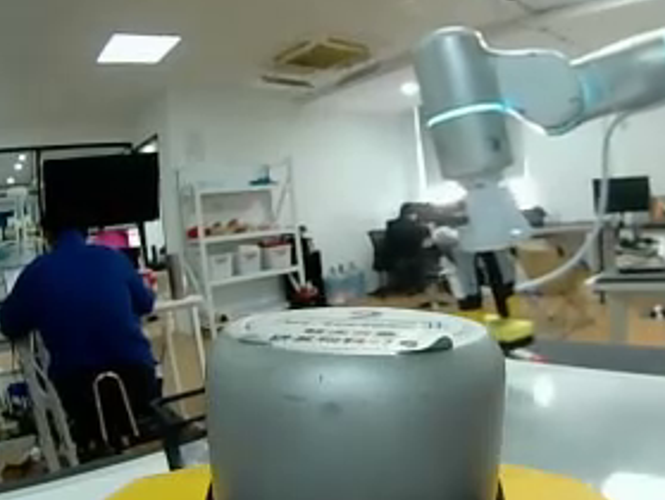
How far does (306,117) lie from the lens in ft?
18.554

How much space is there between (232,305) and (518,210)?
4.799 meters

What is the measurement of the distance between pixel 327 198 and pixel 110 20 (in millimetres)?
3273

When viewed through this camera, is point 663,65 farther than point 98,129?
No

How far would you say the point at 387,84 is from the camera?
17.510 ft

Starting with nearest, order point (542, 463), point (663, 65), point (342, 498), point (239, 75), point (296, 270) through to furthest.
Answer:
point (342, 498), point (542, 463), point (663, 65), point (239, 75), point (296, 270)

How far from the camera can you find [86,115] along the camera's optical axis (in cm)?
519.9

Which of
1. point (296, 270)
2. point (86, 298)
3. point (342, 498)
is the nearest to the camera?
point (342, 498)

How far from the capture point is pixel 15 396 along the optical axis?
107.56 inches

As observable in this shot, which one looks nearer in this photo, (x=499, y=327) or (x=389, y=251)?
(x=499, y=327)

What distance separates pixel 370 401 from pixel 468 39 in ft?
1.983

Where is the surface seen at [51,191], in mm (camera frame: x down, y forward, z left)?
(-281, 2155, 1359)

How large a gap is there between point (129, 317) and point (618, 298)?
167.2 centimetres

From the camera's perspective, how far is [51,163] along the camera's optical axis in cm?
215.7

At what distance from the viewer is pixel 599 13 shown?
336.9 cm

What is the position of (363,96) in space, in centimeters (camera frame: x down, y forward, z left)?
(-177.7, 563.9, -34.4)

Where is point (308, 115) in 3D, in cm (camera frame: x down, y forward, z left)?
(-154.8, 566.6, 28.4)

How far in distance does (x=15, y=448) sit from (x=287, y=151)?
4301mm

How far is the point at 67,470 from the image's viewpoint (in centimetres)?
48.2

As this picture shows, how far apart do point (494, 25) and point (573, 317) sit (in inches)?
104.86

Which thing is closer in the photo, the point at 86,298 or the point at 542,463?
the point at 542,463

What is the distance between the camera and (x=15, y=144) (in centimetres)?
500.6

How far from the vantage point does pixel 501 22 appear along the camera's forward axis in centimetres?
391.0
